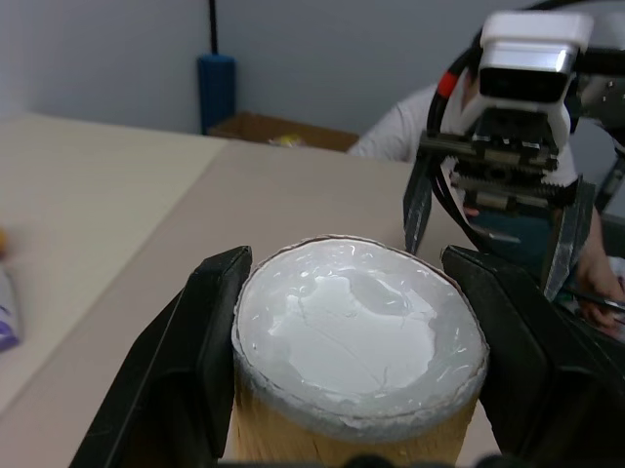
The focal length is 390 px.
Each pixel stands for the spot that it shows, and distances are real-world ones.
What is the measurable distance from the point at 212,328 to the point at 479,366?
1.94 inches

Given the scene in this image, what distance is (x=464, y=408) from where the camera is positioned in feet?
0.22

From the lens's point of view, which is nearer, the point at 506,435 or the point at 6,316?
the point at 506,435

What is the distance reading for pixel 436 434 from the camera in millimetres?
67

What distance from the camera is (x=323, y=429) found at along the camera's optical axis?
61 mm

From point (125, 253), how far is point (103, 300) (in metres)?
0.07

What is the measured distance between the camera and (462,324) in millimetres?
78

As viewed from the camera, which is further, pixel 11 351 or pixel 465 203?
pixel 11 351

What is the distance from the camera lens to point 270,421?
0.07 metres

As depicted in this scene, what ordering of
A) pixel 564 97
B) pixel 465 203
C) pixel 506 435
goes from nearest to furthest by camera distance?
1. pixel 506 435
2. pixel 564 97
3. pixel 465 203

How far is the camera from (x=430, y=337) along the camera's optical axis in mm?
76

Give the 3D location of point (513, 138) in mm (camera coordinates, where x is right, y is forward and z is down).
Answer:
(105, 198, -51)

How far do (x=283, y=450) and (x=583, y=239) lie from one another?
186 millimetres

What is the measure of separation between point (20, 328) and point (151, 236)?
0.506 ft

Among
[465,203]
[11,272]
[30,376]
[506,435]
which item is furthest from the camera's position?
[11,272]

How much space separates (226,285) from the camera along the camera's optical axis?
0.08 meters

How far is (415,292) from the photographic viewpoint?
0.283ft

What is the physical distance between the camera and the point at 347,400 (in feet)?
0.20

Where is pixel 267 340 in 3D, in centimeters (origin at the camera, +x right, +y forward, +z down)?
(-0.9, 7.5, 2.1)

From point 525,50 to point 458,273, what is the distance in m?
0.13

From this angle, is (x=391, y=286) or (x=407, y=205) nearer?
(x=391, y=286)

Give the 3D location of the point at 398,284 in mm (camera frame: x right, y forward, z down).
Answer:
(20, 88, 11)
